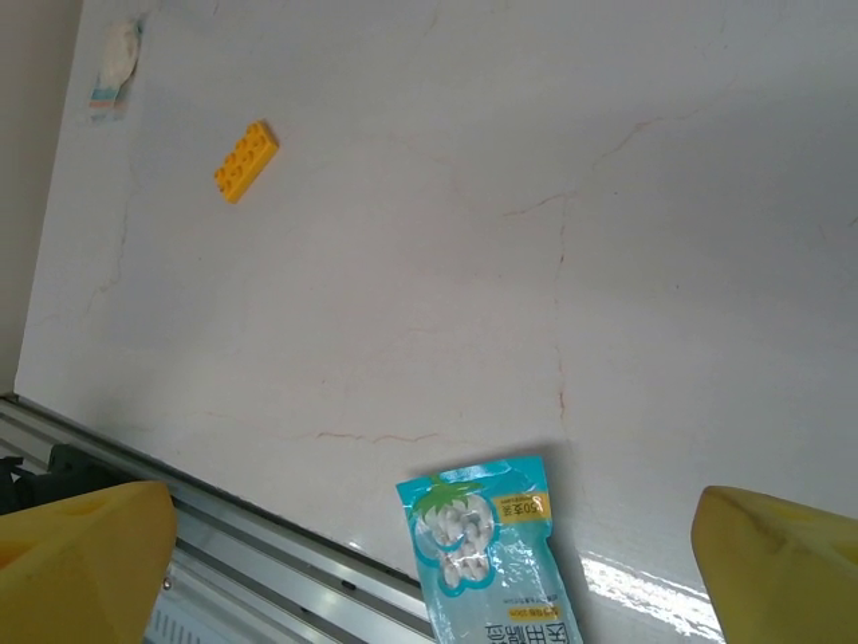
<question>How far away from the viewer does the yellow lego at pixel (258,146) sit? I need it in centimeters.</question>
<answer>41.3 centimeters</answer>
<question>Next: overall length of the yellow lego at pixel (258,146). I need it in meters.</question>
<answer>0.064 meters</answer>
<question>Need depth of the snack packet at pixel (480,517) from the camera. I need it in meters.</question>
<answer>0.274 meters</answer>
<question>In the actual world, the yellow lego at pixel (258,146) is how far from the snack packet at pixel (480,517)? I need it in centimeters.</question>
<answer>32.0 centimeters</answer>
